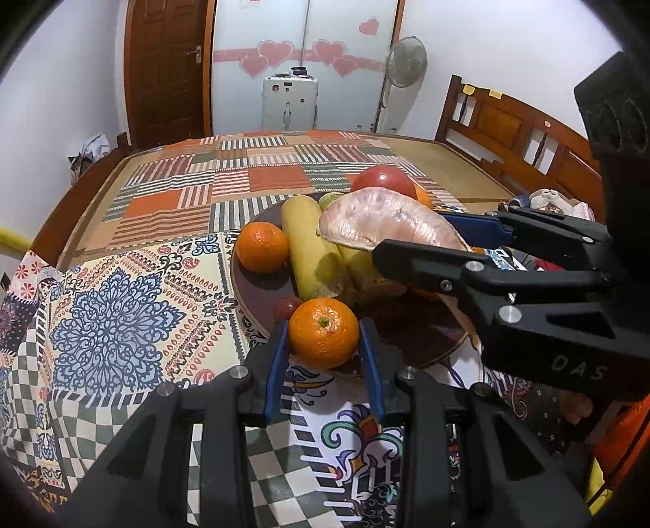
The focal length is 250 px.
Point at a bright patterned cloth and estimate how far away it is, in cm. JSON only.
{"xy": [118, 317], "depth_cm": 14.6}
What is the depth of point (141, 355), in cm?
13.0
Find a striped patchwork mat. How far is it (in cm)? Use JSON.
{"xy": [260, 179], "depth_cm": 70.6}
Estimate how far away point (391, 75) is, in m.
1.304
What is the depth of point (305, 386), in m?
0.135
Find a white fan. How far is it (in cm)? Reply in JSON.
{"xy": [404, 57], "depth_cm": 120.1}
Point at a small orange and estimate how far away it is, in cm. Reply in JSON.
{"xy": [324, 332], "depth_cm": 10.3}
